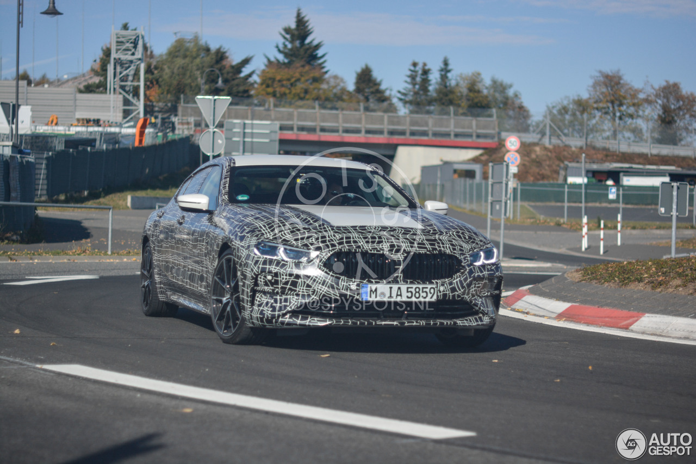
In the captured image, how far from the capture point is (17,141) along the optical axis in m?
25.2

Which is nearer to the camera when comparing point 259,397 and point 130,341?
point 259,397

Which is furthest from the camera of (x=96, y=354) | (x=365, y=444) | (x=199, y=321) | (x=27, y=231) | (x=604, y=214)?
(x=604, y=214)

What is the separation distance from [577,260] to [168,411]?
1955 centimetres

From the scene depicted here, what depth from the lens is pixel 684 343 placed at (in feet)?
24.9

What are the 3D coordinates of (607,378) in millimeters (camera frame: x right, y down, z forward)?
(1871, 1054, 5734)

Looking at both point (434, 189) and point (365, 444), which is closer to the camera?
point (365, 444)

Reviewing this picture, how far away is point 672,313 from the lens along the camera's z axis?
8562 millimetres

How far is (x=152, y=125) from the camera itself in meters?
66.8

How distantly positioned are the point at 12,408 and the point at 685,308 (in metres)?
7.01

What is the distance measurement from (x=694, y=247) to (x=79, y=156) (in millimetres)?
25802

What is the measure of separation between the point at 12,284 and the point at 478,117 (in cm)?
5965

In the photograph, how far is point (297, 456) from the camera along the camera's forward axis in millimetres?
3520

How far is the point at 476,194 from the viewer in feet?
155

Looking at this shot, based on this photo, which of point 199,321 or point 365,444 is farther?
point 199,321

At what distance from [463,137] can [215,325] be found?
62.4 metres

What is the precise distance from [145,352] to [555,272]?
1344cm

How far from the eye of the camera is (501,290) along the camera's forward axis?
653cm

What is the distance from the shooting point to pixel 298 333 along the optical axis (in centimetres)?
596

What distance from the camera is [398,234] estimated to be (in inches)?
241

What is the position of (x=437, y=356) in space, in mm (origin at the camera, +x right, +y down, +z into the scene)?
(725, 1004, 6414)

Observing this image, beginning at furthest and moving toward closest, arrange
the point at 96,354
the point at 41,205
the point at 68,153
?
the point at 68,153
the point at 41,205
the point at 96,354

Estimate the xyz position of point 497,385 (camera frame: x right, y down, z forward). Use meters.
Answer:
(0.99, 1.02, 5.28)
